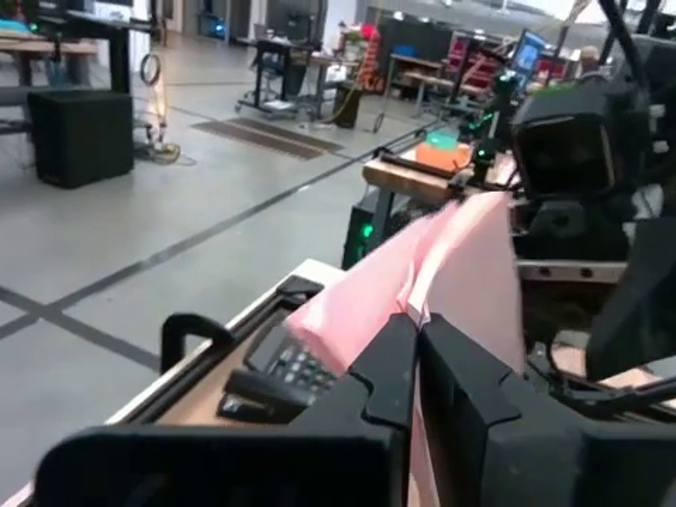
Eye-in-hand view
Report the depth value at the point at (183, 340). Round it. Estimated at 63 centimetres.
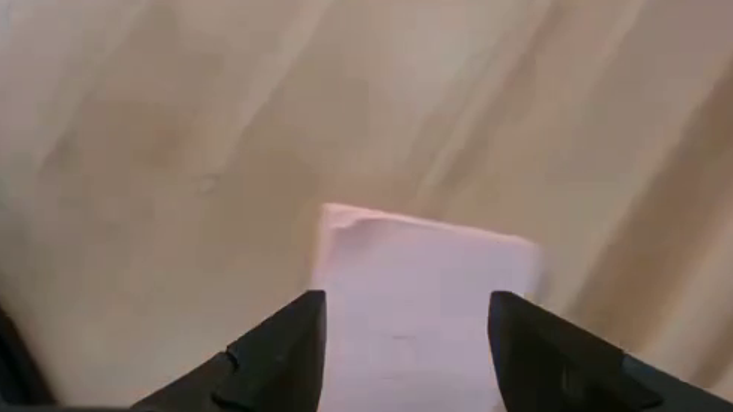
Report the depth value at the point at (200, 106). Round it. Estimated at 16 centimetres.
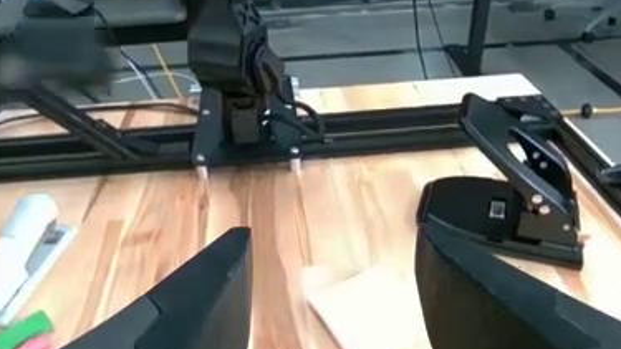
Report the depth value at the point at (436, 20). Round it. Estimated at 329 centimetres.
